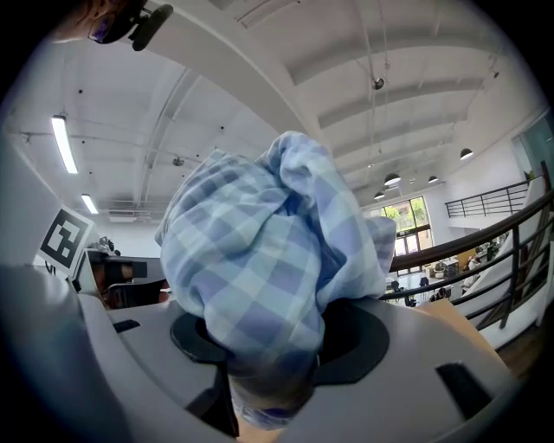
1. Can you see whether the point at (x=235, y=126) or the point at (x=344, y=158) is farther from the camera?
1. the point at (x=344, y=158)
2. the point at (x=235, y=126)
1.
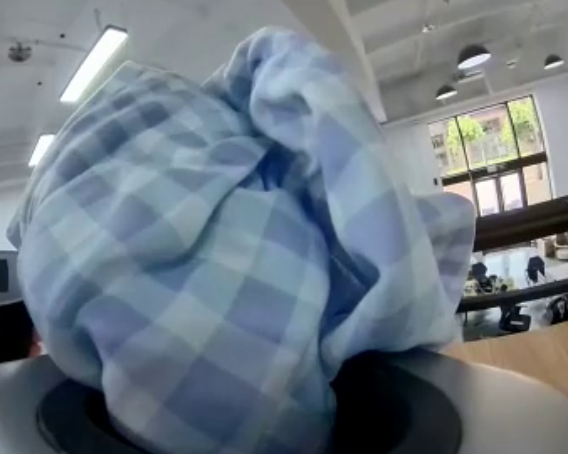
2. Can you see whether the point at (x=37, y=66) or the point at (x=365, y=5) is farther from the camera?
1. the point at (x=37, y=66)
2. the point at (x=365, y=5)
2.
